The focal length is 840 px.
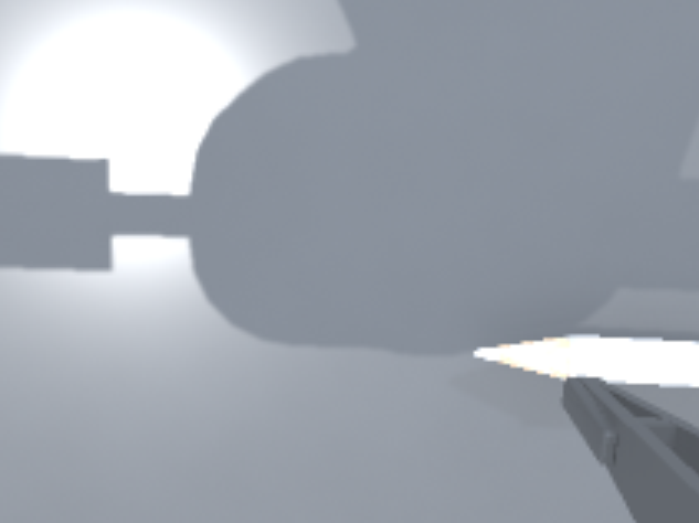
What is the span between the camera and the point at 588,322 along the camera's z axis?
0.199 metres

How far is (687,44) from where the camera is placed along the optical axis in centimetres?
18.4

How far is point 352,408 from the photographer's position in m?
0.201

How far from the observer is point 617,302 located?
7.82 inches

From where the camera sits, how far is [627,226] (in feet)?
0.637
